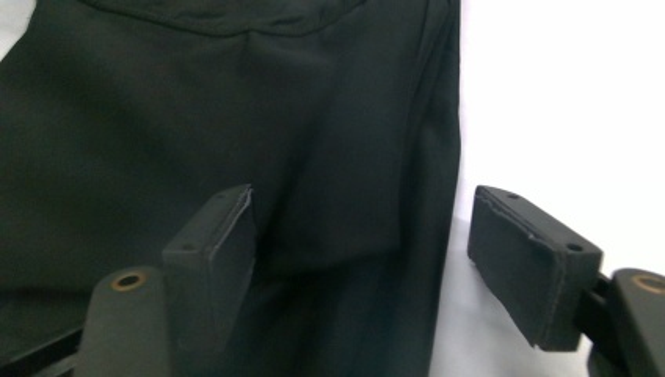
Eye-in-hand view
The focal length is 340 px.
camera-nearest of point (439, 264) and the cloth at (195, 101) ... Point (439, 264).
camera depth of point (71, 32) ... 17 cm.
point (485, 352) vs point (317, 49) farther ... Point (317, 49).
